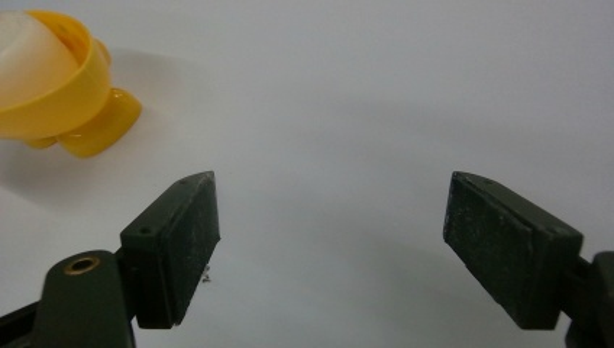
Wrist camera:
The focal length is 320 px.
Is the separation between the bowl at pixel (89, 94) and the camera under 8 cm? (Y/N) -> N
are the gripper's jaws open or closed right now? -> open, nothing between them
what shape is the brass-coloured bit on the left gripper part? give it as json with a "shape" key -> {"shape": "ring"}
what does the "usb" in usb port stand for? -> universal serial bus
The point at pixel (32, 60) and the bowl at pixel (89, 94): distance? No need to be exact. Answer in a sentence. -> Taking depth into account, the point at pixel (32, 60) and the bowl at pixel (89, 94) are 4 cm apart.
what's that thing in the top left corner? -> it's a yellow cup-like holder with a smooth, rounded white thing sitting in it.
